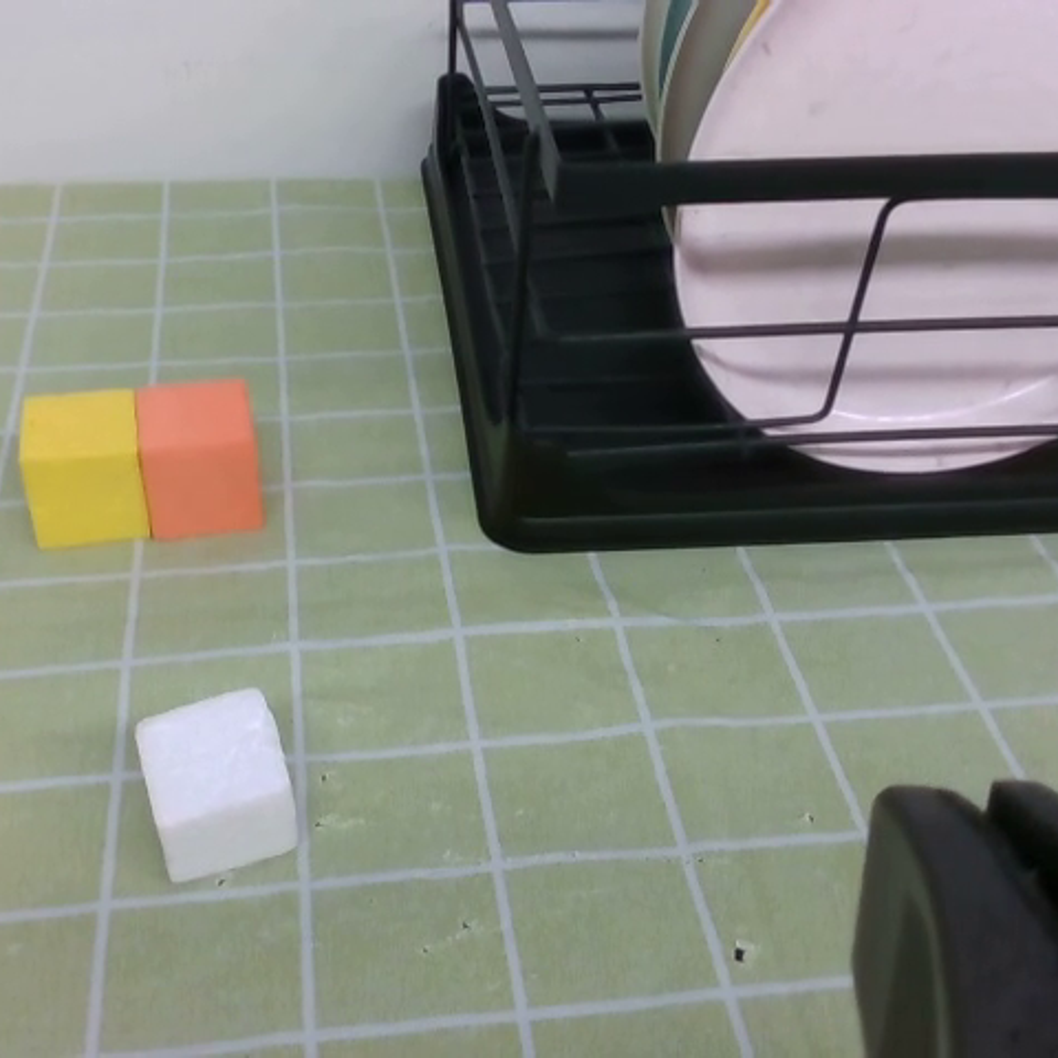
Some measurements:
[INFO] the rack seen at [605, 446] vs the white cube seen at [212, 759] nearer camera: the white cube
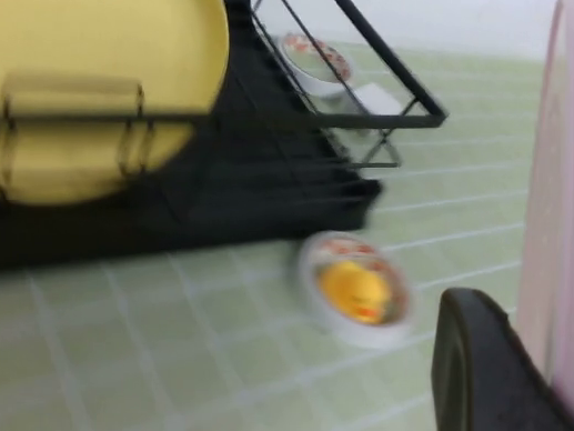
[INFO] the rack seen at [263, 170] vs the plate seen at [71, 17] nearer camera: the plate
